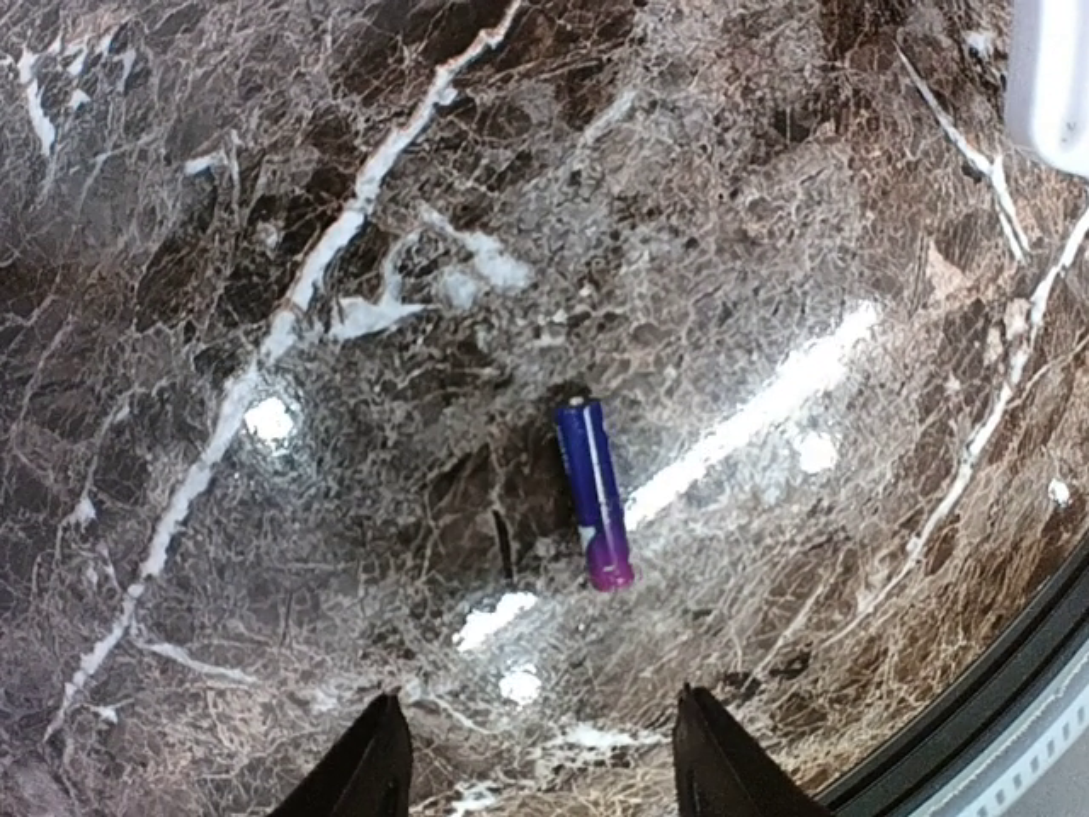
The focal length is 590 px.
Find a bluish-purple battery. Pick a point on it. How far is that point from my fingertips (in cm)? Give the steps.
Where the fingertips would meet: pixel (544, 720), depth ≈ 9.2 cm
Bluish-purple battery: pixel (581, 424), depth ≈ 12.1 cm
Ahead = object depth - fingertip depth = 12.1 - 9.2 = 2.9 cm
Right of the fingertips ≈ 0.8 cm
Down from the fingertips ≈ -5.1 cm
Distance = √(ahead² + right² + down²) = √(2.9² + 0.8² + (-5.1)²) = 5.9 cm
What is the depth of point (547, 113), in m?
0.12
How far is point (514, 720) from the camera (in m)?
0.14
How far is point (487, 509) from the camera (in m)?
0.13
